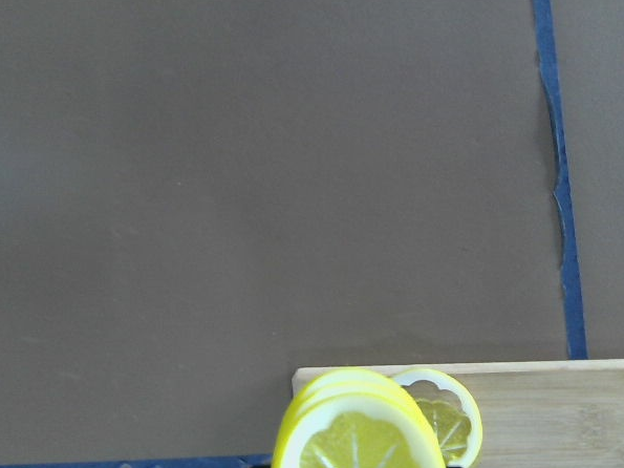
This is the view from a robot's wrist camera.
Along the camera's viewing axis, the point at (x=568, y=73) is 272 mm out.
The point at (x=503, y=143) is at a depth of 276 mm.
The Euclidean distance from the point at (x=503, y=143) to the point at (x=487, y=55) measures 52 mm.
The Euclidean distance from the point at (x=502, y=154) to the point at (x=163, y=120) measures 203 mm.
The estimated distance from the point at (x=516, y=29) to the point at (x=568, y=73) is 39 mm.
The camera depth at the point at (x=504, y=285) is 275 mm.
